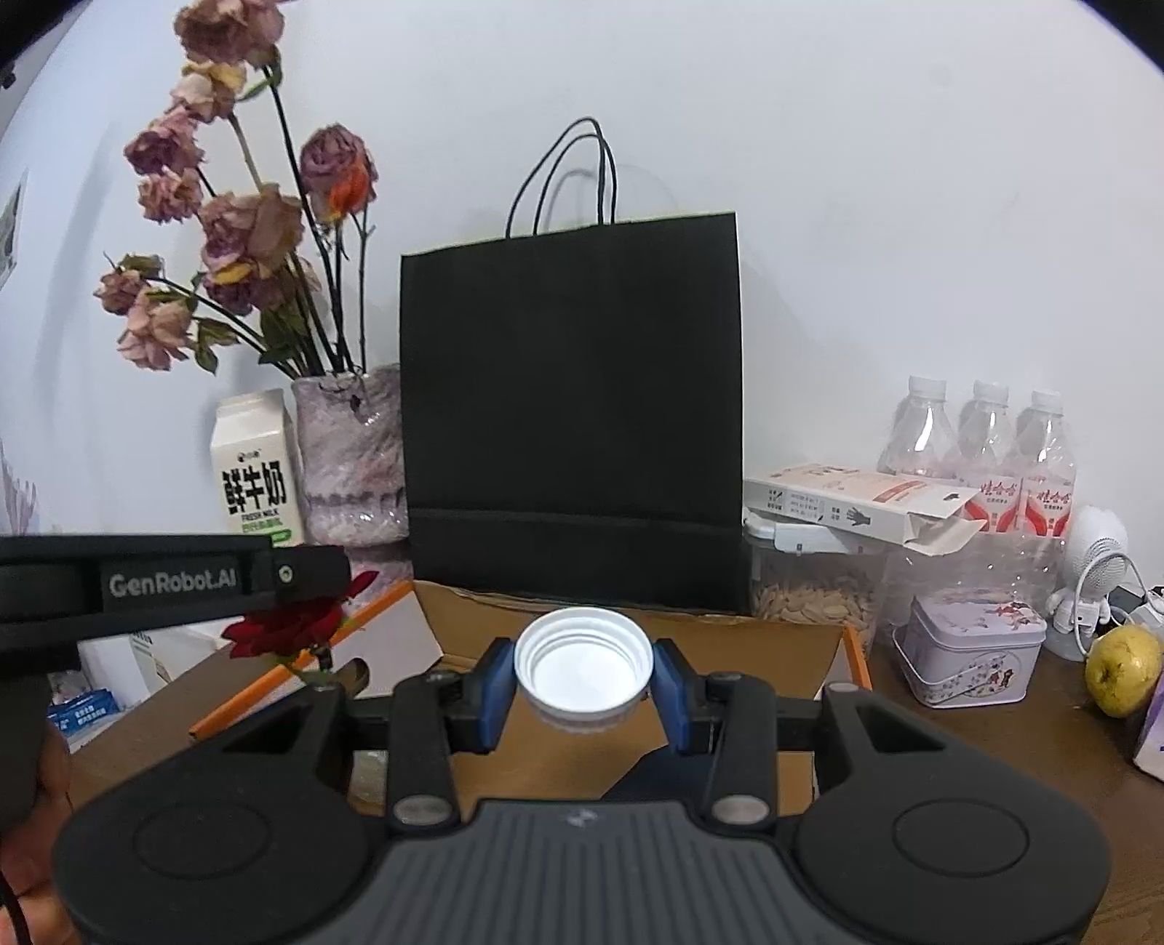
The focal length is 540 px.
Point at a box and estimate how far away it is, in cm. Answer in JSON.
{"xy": [911, 513], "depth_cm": 28.1}
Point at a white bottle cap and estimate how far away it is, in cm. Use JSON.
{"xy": [583, 664], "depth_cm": 12.8}
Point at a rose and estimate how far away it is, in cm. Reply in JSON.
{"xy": [337, 149], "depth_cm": 27.1}
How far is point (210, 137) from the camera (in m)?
0.484
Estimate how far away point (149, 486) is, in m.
0.711
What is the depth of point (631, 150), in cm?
38.9
